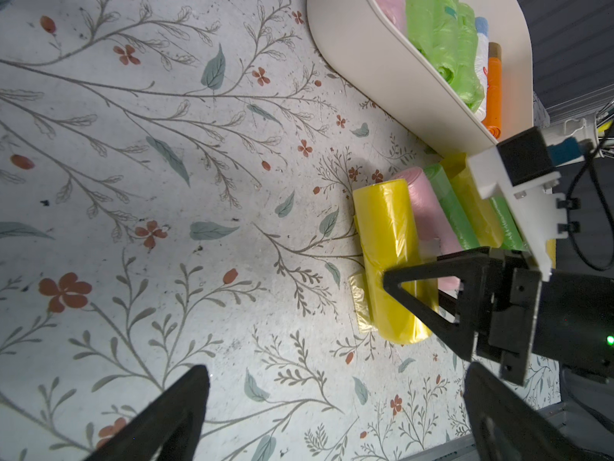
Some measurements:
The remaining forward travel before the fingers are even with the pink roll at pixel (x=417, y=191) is 18 centimeters.
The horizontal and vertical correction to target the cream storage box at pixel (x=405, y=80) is 7 centimeters right and 10 centimeters up.
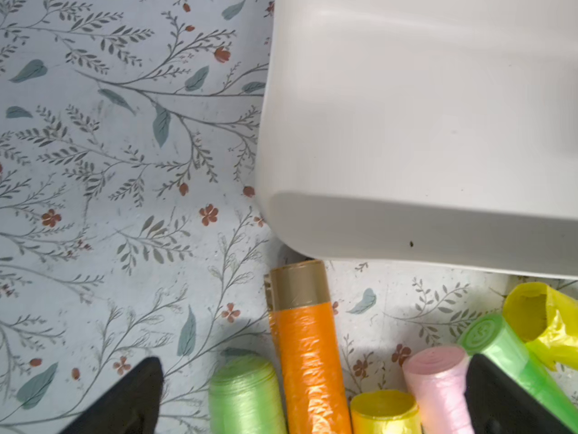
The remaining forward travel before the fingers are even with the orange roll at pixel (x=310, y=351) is 8 centimeters.
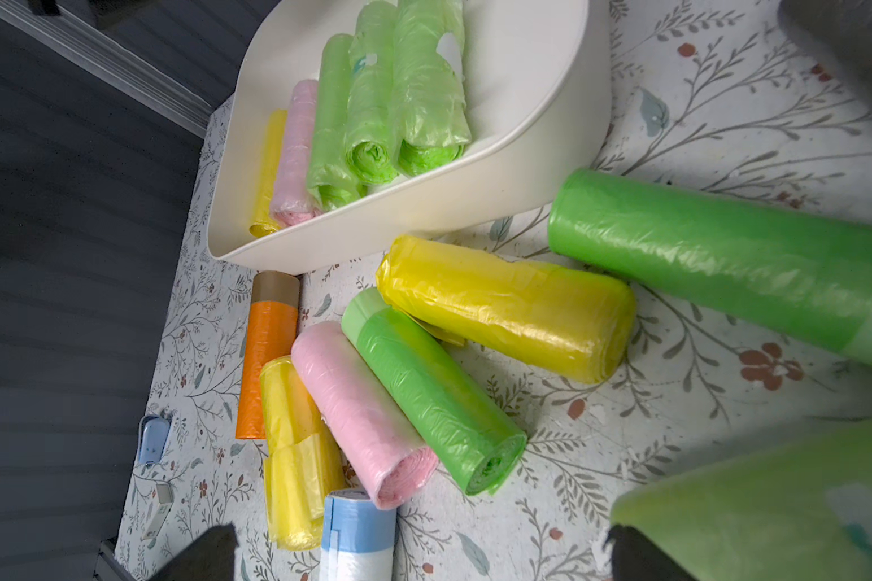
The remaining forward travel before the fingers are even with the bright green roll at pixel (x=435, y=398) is 11 centimeters.
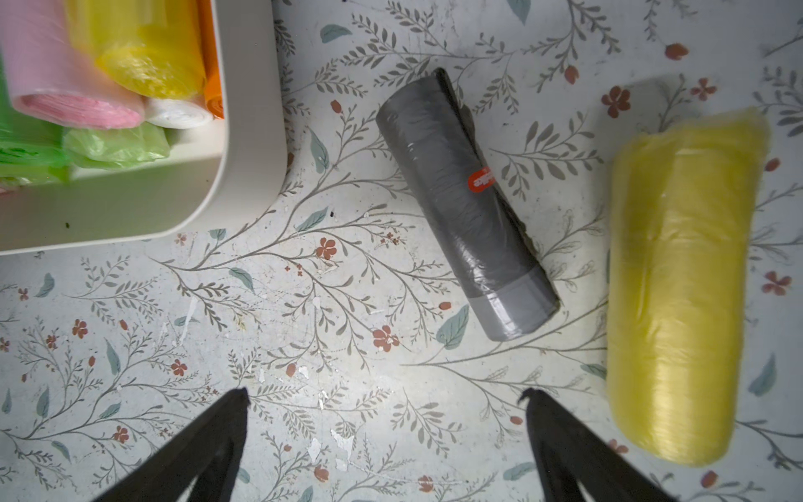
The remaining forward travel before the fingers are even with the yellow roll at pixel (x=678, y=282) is 6 centimeters.
